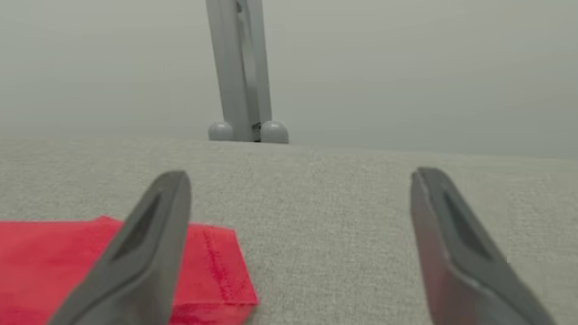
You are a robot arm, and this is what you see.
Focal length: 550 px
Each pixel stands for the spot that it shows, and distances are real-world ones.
need distance the spot at column 198, row 21 to the spot at column 69, row 212
A rough figure will do.
=> roughly 40 centimetres
What's the z-distance of the spot at column 547, row 110 from the camera? A rough figure will do.
=> roughly 67 centimetres
Give the depth of the spot at column 536, row 318 relative to the camera. A rough figure will do.
=> roughly 7 centimetres
Which of the spot at column 438, row 34 and the spot at column 69, row 212 is at the greater distance from the camera?
=> the spot at column 438, row 34
How far off is the spot at column 435, row 19 from whoever took this picture? A rough figure will do.
=> roughly 65 centimetres
the depth at the spot at column 338, row 234? A rough figure will do.
=> roughly 34 centimetres
the depth at the spot at column 198, row 21? A rough figure will do.
=> roughly 71 centimetres
how far apart the spot at column 435, row 19 and the spot at column 338, row 234
A rough figure will do.
=> roughly 40 centimetres
